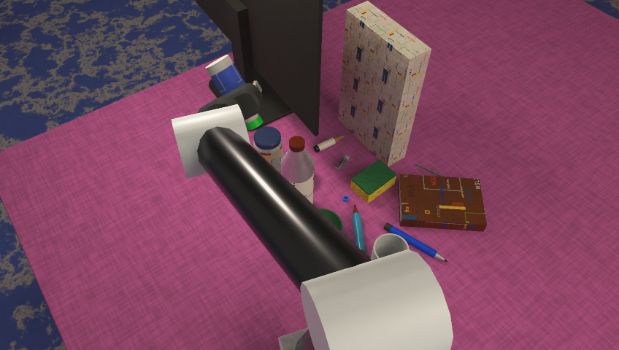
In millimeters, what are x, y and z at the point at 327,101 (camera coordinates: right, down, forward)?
(46, -191, 1306)

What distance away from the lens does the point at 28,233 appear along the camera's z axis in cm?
105.5

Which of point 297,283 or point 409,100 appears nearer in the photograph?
point 297,283

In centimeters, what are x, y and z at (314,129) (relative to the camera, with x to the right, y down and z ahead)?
(1.2, -9.6, 106.0)

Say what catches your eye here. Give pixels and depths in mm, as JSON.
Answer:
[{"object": "monitor", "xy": [275, 52], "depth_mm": 1061}, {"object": "jar", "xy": [269, 145], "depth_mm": 1049}, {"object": "book", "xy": [441, 203], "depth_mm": 1080}, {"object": "box", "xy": [380, 81], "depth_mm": 1033}]

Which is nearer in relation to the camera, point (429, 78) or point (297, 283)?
point (297, 283)

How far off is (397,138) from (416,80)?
0.158m

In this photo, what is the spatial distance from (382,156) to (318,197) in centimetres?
18.2

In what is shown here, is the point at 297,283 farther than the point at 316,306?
Yes

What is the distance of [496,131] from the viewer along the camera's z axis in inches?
49.09

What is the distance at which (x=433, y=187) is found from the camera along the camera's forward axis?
1.107 m

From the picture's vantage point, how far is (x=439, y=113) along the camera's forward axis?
1.284 metres

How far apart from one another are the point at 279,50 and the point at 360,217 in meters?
0.388

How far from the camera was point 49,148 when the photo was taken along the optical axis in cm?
120.0

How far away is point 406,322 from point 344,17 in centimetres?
132.5

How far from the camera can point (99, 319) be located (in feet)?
3.092

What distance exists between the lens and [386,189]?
1129 millimetres

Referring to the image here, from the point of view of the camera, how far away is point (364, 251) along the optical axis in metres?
1.019
